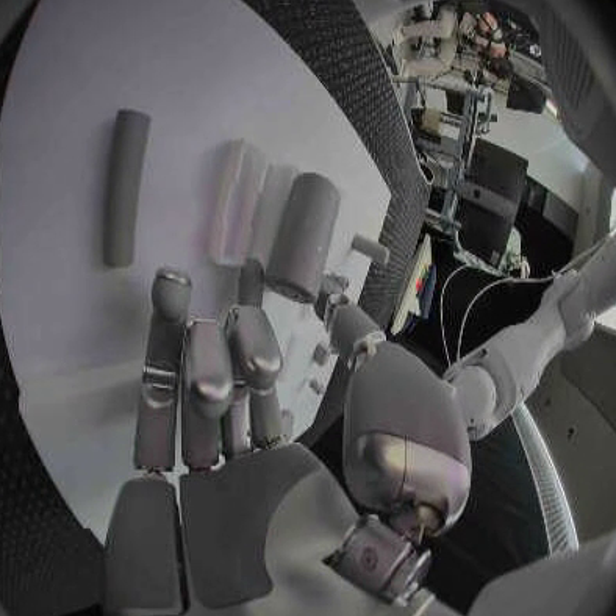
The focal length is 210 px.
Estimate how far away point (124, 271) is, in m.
0.087
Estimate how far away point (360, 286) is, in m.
0.321
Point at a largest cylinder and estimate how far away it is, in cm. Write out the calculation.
Position in the image: (300, 236)
Endpoints: (278, 229), (329, 243)
Size in pixels = √((329 − 278)² + (243 − 229)²) = 53 px
Physical size ≈ 3.3 cm
Distance from the camera = focal length × physical size ÷ size in pixels = 210 × 3.3 ÷ 53 = 13.1 cm
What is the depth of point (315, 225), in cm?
12.0
